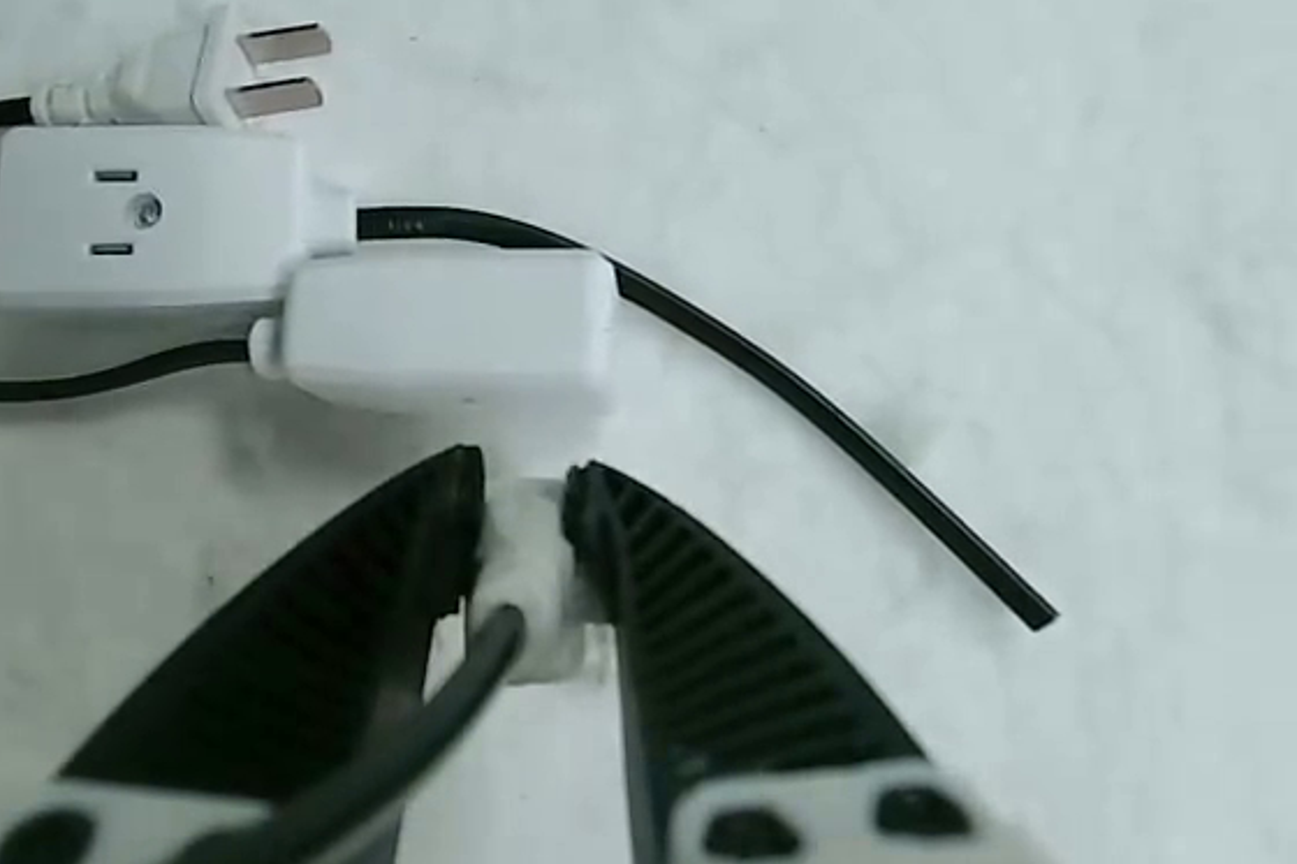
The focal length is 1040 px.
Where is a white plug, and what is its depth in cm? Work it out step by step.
Location: (441, 327)
Edges: (255, 325), (610, 325)
Size in pixels = 610 - 255 = 355 px
True size ≈ 5.5 cm
Distance from the camera = focal length × true size / size in pixels = 1040 × 5.5 / 355 = 16.1 cm
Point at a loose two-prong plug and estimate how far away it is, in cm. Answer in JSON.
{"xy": [195, 72], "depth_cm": 18.0}
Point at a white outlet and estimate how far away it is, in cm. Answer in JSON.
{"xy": [154, 218], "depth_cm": 16.3}
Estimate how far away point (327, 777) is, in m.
0.08
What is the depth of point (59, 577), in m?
0.17
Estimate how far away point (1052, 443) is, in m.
0.17
